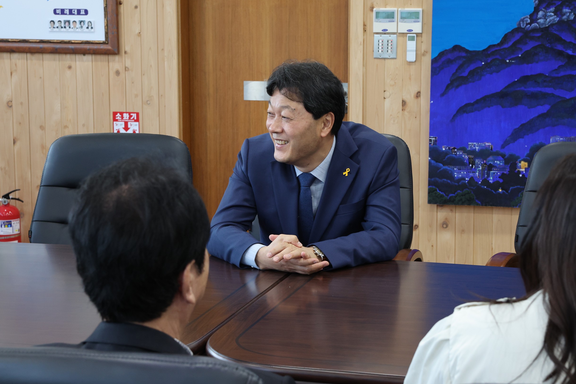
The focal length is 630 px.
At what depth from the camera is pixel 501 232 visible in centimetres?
356

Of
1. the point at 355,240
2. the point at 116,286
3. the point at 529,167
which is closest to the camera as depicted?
the point at 116,286

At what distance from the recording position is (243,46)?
3891 mm

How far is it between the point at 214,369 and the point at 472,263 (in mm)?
3265

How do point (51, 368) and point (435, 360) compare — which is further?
point (435, 360)

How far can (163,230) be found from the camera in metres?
0.77

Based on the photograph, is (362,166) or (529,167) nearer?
(362,166)

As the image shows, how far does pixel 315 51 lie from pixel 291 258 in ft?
7.74

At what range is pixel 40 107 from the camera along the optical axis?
4024 mm

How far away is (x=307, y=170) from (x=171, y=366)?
5.30ft

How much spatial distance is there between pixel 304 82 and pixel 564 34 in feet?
6.17

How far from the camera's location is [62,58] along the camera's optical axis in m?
3.95

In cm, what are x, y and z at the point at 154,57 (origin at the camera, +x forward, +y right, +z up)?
(385, -82, 82)

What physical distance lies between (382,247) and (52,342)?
984 millimetres

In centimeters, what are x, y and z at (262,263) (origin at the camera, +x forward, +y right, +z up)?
(175, -7, -20)

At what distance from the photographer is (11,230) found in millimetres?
4000

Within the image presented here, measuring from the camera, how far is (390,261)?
6.15 feet

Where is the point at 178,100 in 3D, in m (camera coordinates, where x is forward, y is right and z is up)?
(3.87, -0.67, 0.56)

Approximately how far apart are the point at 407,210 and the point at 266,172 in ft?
2.14

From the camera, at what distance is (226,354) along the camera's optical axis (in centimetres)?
117

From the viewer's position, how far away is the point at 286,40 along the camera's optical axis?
382 cm

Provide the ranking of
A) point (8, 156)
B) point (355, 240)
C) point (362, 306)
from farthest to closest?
point (8, 156)
point (355, 240)
point (362, 306)
